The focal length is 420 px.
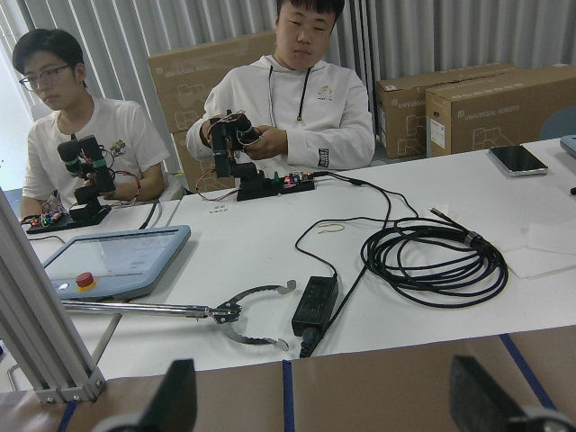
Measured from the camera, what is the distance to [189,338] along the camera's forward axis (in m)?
0.64

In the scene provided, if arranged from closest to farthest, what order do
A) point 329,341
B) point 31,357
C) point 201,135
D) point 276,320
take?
1. point 31,357
2. point 329,341
3. point 276,320
4. point 201,135

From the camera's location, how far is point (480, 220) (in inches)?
30.99

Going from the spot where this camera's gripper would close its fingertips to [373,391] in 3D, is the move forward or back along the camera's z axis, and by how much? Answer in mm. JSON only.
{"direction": "forward", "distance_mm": 258}

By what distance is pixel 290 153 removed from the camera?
1.23 m

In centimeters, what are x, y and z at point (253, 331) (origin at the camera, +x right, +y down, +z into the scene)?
(-5.5, 17.4, 62.8)

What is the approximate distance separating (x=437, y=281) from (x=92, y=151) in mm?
872

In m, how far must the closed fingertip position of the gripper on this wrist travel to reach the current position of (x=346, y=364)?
0.31

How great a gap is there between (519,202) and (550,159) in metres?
0.23

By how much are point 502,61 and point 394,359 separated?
3.27m

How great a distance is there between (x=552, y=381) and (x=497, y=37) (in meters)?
3.22

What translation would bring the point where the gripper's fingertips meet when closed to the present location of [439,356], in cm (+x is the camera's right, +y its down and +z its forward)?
(14.6, 9.1, 28.0)

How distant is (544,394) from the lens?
384 mm

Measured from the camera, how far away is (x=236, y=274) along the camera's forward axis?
77.0 cm

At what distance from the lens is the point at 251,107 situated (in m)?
1.34

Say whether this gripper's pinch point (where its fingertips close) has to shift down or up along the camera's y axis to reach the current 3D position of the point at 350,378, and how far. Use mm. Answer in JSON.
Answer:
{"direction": "down", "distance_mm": 111}

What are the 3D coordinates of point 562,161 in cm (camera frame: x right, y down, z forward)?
(61.3, -12.2, 93.6)

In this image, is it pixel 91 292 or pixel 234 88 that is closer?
pixel 91 292

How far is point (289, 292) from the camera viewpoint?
0.69m

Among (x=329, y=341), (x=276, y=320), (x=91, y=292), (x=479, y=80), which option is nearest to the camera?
(x=329, y=341)

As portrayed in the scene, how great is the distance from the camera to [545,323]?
552mm

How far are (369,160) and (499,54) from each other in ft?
7.77

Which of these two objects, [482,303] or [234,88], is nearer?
[482,303]

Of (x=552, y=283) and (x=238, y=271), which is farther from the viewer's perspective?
(x=238, y=271)

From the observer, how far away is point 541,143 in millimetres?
1040

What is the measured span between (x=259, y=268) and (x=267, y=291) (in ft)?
0.24

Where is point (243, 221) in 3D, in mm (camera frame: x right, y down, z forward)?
(-105, 13, 946)
